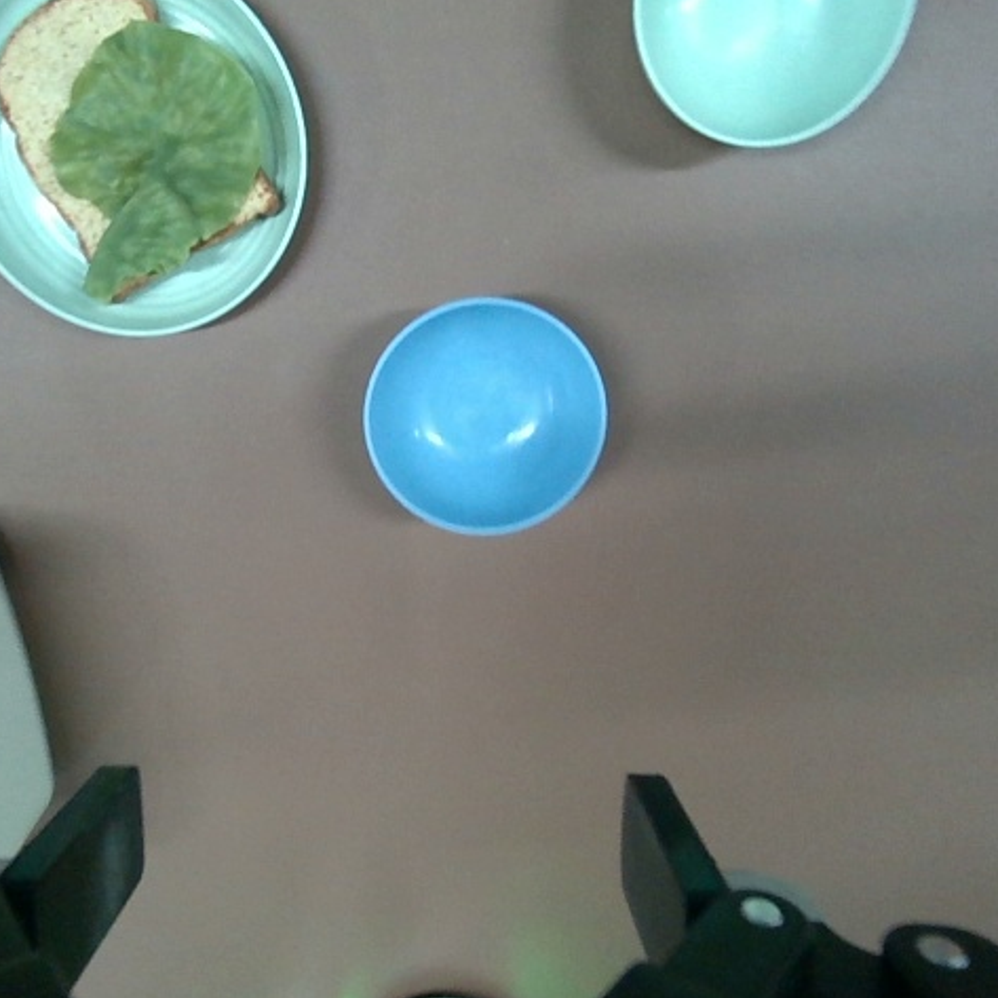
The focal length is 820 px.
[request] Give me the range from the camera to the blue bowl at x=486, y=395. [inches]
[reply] 19.7
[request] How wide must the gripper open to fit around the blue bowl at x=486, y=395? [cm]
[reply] 13.6
